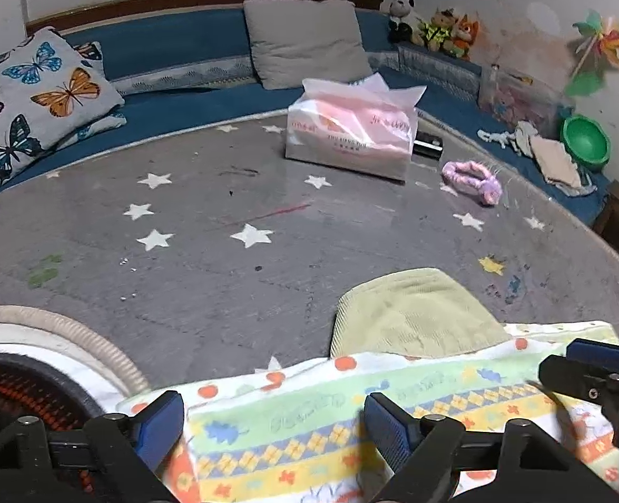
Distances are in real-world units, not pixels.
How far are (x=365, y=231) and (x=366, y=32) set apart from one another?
2006 millimetres

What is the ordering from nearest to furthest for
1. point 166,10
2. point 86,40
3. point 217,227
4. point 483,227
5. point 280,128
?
point 217,227, point 483,227, point 280,128, point 86,40, point 166,10

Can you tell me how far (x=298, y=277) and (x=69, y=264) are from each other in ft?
0.545

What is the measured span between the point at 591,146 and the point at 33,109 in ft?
7.048

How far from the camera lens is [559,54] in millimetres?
1383

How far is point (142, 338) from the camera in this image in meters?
0.204

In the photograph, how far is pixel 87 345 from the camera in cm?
19.6

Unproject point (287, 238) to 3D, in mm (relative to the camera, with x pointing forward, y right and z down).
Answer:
(284, -16, -9)

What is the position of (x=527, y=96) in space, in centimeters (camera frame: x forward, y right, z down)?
(142.2, 95.4, -70.1)

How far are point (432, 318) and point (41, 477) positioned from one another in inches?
8.04

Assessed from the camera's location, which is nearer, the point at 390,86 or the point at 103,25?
the point at 103,25

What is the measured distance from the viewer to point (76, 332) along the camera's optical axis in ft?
0.660

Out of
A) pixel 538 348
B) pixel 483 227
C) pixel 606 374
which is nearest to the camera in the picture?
pixel 606 374

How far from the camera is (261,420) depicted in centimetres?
15.7

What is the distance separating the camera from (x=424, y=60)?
186.6 centimetres

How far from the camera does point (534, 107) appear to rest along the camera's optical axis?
1.410 m

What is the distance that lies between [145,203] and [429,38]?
2.119 metres

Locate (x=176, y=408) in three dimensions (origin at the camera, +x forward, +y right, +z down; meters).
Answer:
(0.129, -0.048, 0.057)

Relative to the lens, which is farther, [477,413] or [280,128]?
[280,128]

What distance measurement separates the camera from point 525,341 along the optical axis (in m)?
0.201

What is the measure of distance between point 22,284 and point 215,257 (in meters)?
0.145

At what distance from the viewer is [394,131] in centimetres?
34.4

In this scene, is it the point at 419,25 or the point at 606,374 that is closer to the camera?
the point at 606,374
